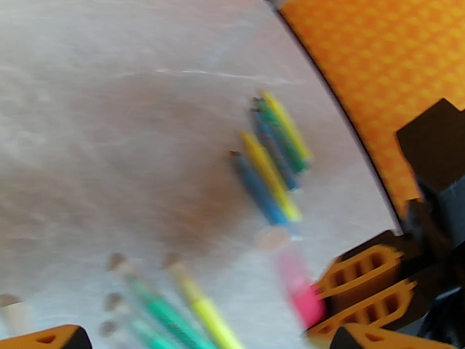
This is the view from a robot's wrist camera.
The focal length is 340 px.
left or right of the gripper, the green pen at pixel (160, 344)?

left

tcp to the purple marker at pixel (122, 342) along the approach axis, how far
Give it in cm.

7.6

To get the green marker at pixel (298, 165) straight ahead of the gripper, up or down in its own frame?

down

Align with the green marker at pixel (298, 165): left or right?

right

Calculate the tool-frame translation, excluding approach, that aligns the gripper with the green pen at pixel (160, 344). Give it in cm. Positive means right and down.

[-2.2, 12.5]

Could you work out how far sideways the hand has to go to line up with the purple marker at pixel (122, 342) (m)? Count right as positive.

-0.048

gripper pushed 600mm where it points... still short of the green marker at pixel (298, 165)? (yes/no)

no

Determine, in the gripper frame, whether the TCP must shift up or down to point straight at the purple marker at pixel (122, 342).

down

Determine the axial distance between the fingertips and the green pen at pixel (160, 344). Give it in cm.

7.9

